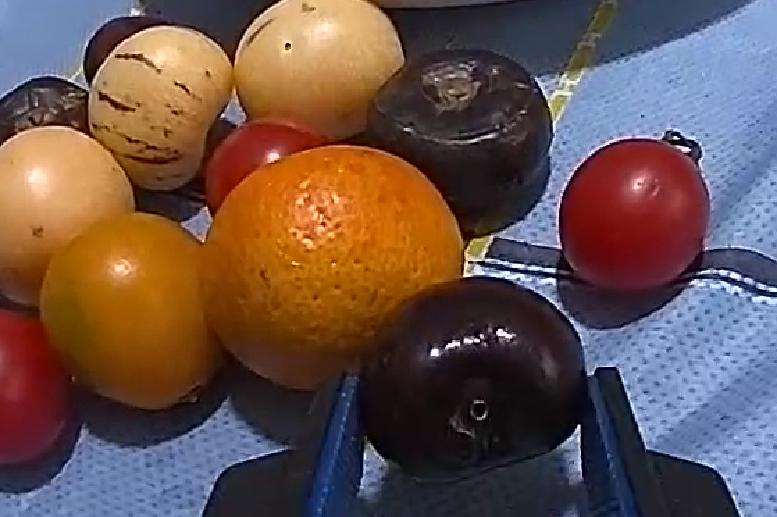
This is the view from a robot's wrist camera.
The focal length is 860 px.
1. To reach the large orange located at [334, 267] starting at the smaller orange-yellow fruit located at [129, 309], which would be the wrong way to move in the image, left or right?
Left.
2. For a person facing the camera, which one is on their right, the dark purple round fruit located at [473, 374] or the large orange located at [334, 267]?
The large orange.
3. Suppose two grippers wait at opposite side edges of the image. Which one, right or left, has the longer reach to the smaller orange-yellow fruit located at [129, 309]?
Right.
